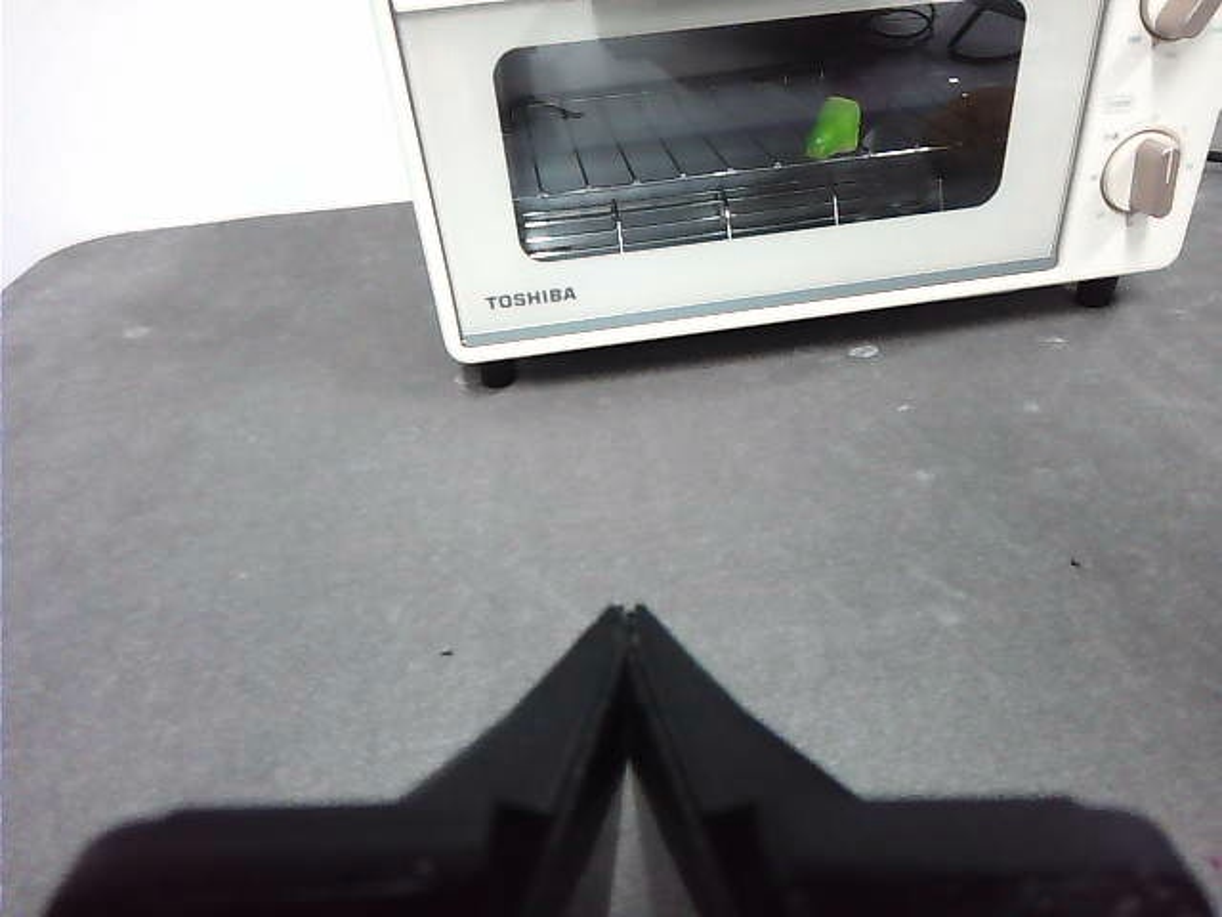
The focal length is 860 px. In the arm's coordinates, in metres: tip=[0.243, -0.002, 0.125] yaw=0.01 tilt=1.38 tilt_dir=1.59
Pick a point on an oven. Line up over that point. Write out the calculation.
Oven: pixel (881, 157)
Going straight down, the gripper lands: below the image
Gap right in the image ≈ 0.114 m
Gap up in the image ≈ 0.312 m
Image right, in the arm's axes = (cos(yaw), sin(yaw)) = (cos(0.01), sin(0.01)) = (1.000, 0.010)
Image up, in the arm's axes = (-sin(yaw), cos(yaw)) = (-0.010, 1.000)
Move = gap right * image right + gap up * image up = 0.114 * (1.000, 0.010) + 0.312 * (-0.010, 1.000) = (0.111, 0.313) m
Target = tip + move = (0.243, -0.002) + (0.111, 0.313) = (0.354, 0.311) m
Distance to move = sqrt(0.111^2 + 0.313^2) = 0.332 m
Lined up to begin with (within 0.02 m)? 0.332 >= 0.02, so no
